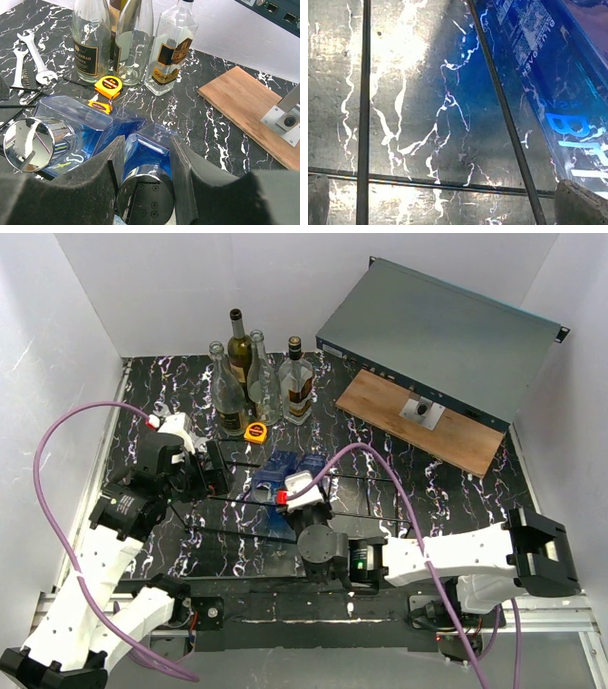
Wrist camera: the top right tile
measured depth of the spot at pixel (x=565, y=37): 23.4 centimeters
Euclidean distance the spot at pixel (x=398, y=92) to the spot at pixel (x=565, y=37): 16.3 centimeters
line length the spot at pixel (x=518, y=18) to the spot at pixel (x=465, y=141): 13.1 centimeters
the spot at pixel (x=518, y=18) z-depth: 28.6 centimeters
camera-to-spot at pixel (x=338, y=202) distance: 32.9 centimeters
